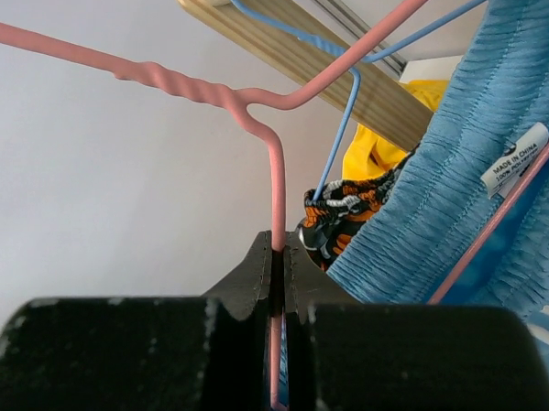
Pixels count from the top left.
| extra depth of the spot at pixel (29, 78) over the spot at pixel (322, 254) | 280 millimeters |
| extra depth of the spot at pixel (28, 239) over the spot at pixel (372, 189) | 379 millimeters |
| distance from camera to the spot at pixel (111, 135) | 697 millimeters |
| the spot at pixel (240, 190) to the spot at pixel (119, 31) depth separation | 177 millimeters |
